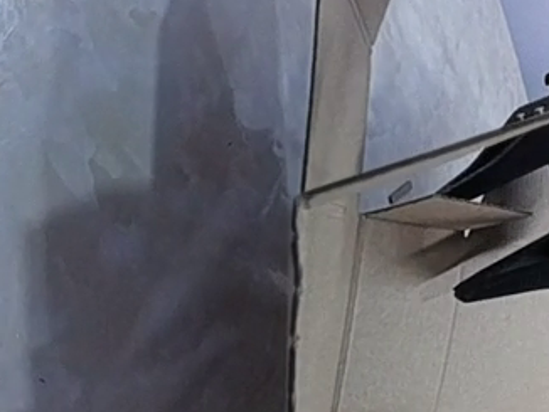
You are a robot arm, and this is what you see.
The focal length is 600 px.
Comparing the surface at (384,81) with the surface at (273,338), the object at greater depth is the surface at (384,81).
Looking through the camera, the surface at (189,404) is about 7.3 inches away.
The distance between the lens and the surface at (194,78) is 7.9 inches.
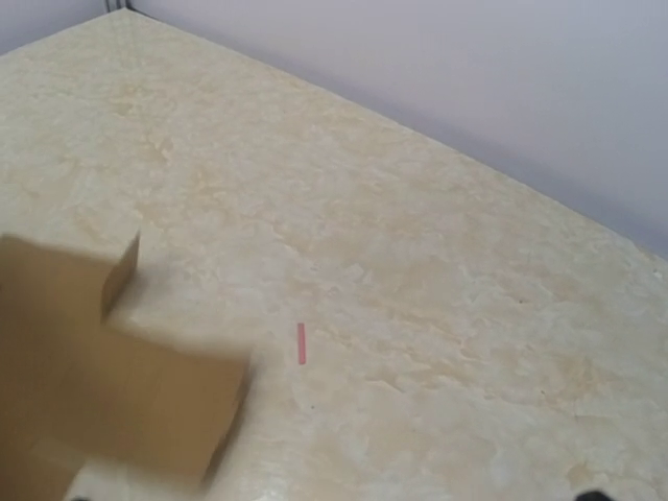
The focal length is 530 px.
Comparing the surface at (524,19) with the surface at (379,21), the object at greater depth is the surface at (379,21).
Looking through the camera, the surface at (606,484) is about 11.6 inches away.
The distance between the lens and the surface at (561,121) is 18.3 inches.
